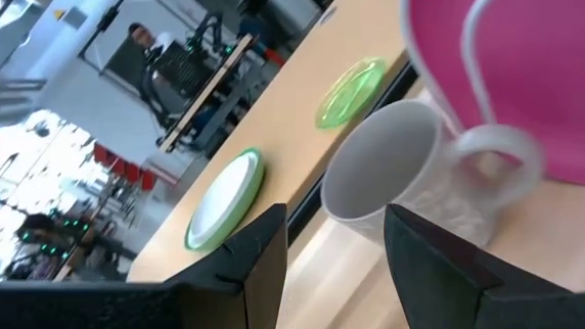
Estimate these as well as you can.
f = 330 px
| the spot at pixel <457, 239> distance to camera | 7.7 centimetres |
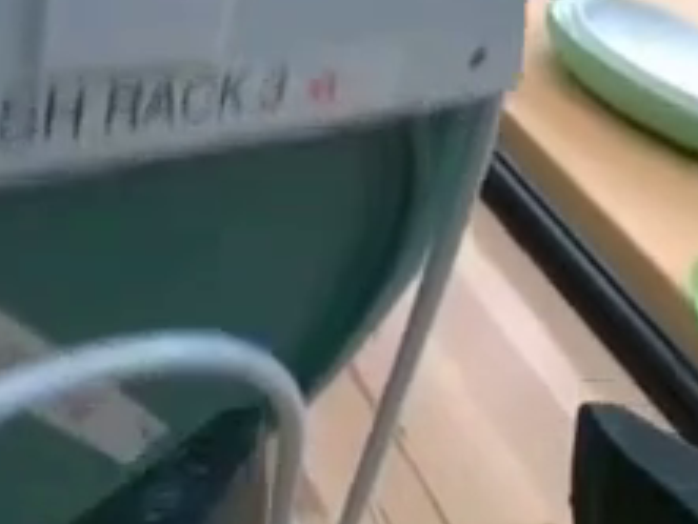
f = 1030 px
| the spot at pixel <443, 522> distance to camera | 35.7 centimetres |
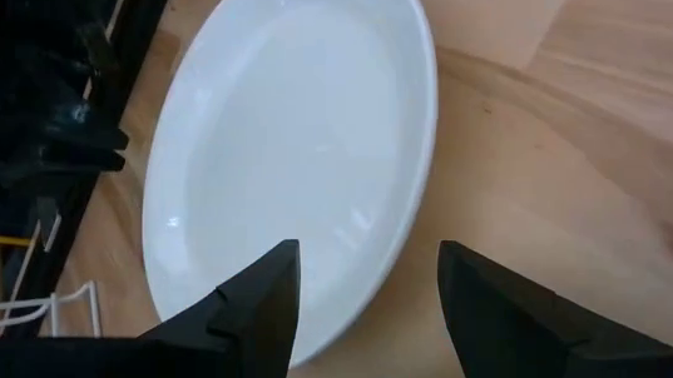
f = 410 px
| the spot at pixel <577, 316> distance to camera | 6.5 centimetres |
